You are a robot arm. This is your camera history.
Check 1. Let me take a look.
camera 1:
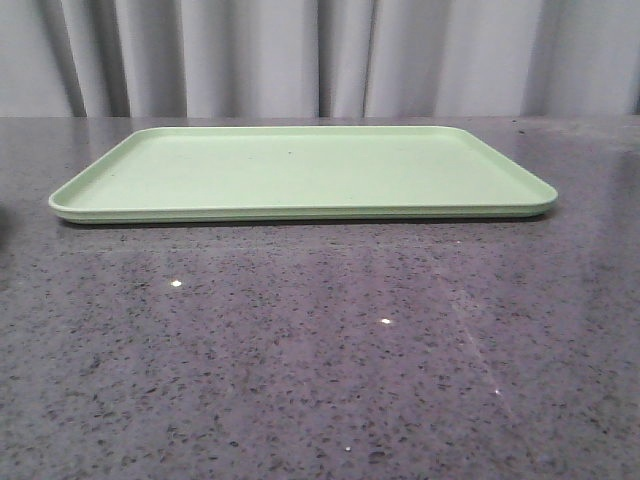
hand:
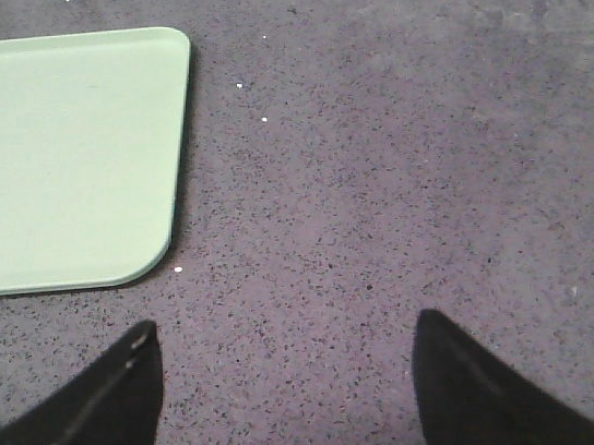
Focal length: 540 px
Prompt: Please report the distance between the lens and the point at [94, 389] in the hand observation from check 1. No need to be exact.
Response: 8 cm

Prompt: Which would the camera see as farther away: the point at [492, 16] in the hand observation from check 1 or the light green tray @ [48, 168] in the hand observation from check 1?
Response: The point at [492, 16] in the hand observation from check 1

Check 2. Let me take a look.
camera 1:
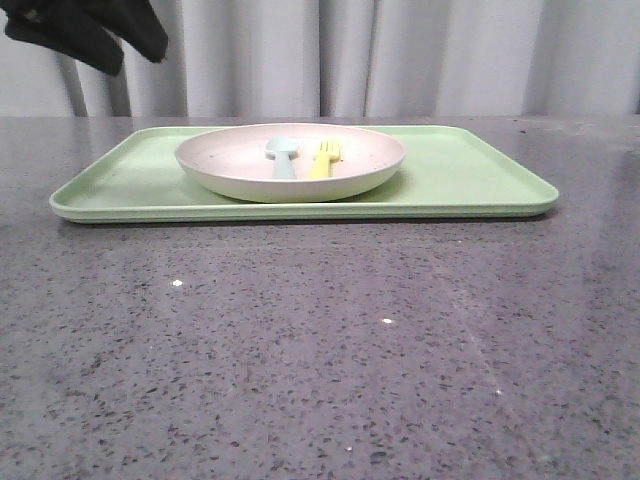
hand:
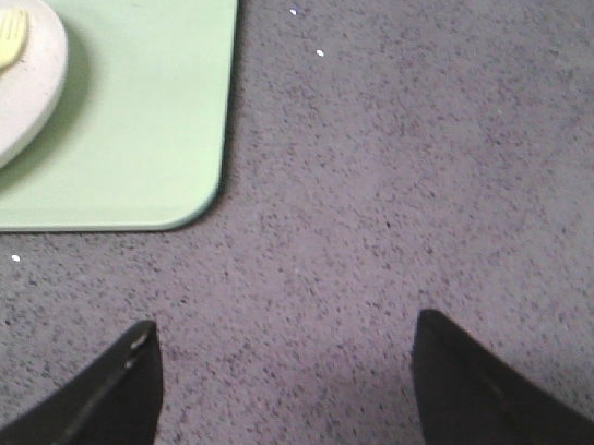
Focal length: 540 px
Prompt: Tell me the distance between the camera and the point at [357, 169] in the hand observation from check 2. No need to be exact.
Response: 33 cm

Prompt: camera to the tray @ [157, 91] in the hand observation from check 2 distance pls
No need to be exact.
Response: 37 cm

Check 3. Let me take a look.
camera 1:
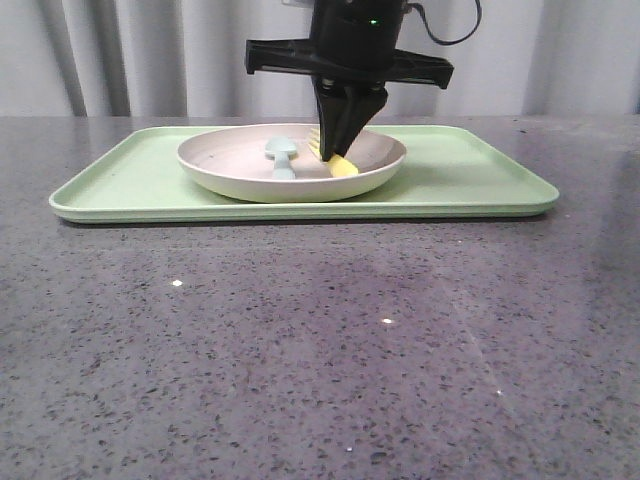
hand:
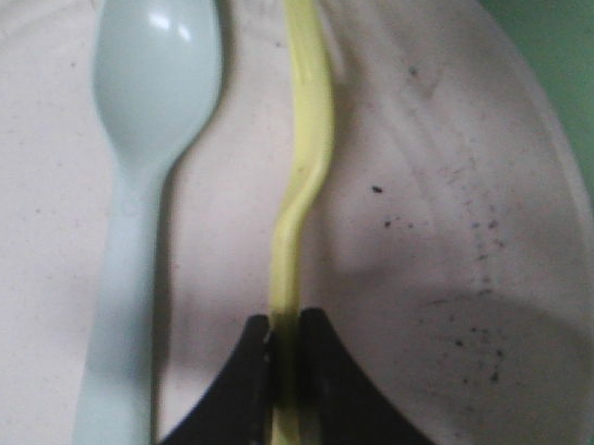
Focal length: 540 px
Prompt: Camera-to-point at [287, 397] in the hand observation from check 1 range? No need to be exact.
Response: 28 cm

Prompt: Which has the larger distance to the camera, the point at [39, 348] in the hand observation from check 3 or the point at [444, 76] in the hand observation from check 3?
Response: The point at [39, 348] in the hand observation from check 3

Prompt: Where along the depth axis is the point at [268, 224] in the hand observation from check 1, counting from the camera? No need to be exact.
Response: 35 cm

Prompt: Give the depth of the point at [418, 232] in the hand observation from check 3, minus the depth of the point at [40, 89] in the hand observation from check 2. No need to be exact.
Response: -23 cm

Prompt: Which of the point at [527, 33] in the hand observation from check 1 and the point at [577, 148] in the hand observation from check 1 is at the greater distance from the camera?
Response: The point at [527, 33] in the hand observation from check 1

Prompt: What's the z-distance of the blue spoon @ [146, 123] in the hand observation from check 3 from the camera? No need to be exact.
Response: 13 cm

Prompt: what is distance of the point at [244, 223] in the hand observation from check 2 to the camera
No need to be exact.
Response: 31 cm

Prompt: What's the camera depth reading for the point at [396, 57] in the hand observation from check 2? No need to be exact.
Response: 37 cm

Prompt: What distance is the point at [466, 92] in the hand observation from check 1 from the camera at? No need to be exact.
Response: 42 cm

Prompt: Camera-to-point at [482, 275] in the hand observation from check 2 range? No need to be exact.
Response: 29 cm

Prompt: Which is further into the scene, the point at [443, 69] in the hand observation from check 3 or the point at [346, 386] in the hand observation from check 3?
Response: The point at [443, 69] in the hand observation from check 3

